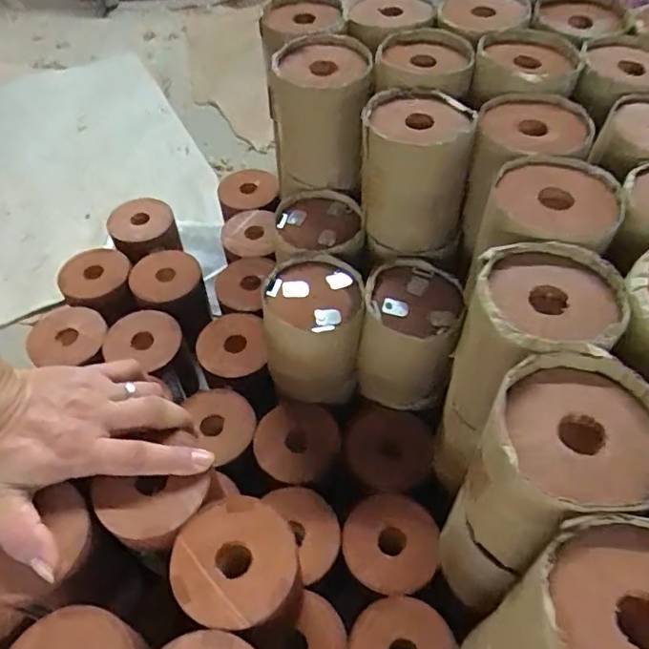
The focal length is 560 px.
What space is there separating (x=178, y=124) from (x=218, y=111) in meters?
0.102

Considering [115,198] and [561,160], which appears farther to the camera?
[115,198]

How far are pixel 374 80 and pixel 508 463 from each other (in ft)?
1.112

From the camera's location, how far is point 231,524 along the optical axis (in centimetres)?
36.2

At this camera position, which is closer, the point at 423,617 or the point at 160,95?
the point at 423,617

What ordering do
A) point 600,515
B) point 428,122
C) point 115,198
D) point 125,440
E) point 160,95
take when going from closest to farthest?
point 600,515, point 125,440, point 428,122, point 115,198, point 160,95

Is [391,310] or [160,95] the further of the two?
[160,95]

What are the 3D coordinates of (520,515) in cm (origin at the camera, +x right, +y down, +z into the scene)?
(10.0, 9.7, 28.4)

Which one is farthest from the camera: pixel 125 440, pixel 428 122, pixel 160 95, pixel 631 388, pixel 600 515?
pixel 160 95

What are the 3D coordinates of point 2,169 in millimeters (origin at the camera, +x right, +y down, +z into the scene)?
(-625, -301, 1088)

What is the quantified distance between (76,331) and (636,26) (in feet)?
1.979

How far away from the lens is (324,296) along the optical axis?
0.475 meters

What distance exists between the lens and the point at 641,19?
499 millimetres

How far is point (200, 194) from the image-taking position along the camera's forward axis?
1.014m

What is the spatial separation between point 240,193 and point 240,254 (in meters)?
0.103

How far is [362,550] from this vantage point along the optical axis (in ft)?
1.464

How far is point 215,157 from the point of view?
108.7 cm

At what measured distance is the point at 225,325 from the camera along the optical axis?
586 millimetres

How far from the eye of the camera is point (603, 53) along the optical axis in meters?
0.469

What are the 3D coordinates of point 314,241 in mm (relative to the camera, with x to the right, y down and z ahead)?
(-9, -74, 502)

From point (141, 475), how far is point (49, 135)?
38.72 inches

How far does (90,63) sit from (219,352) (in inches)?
40.63

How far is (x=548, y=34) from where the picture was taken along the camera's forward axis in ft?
1.588
